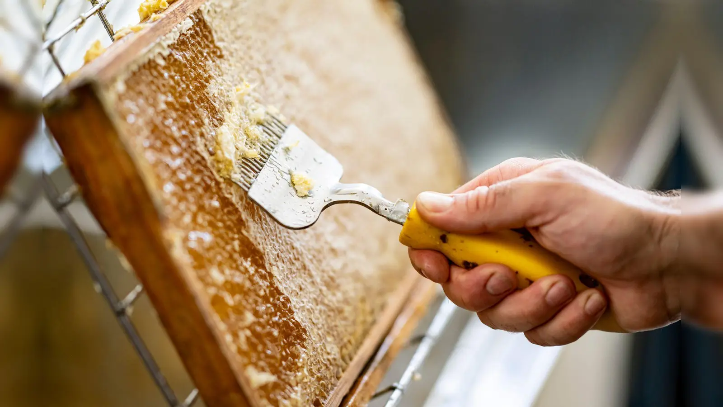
width of the metal shaft of tool (centimeters): 1.1
real length of the yellow plastic handle (centimeters): 11.8
